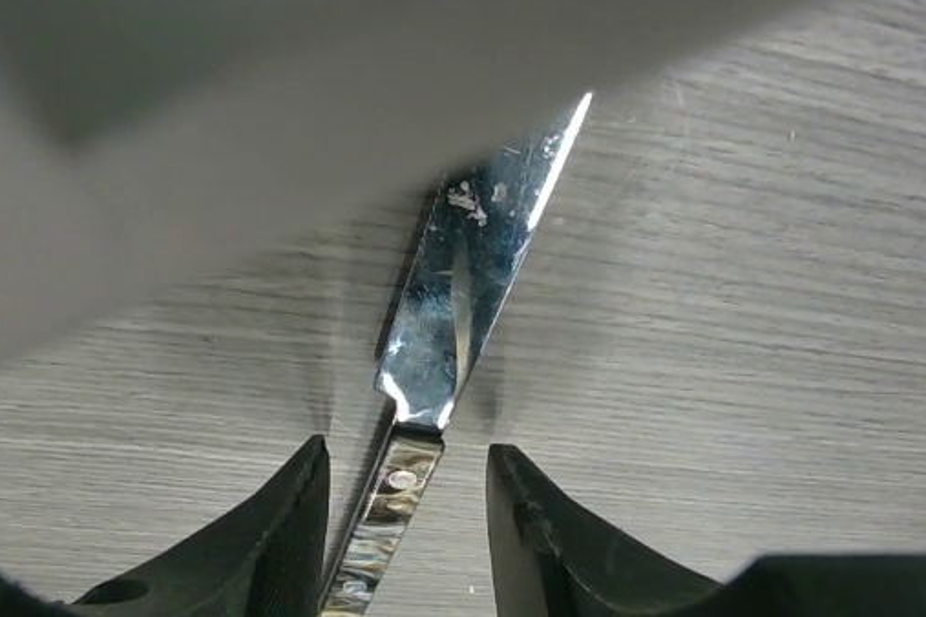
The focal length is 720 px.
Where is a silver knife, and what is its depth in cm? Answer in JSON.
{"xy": [490, 205], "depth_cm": 11.5}
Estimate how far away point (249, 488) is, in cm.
16.5
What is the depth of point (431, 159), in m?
0.11
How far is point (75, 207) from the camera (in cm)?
11.1
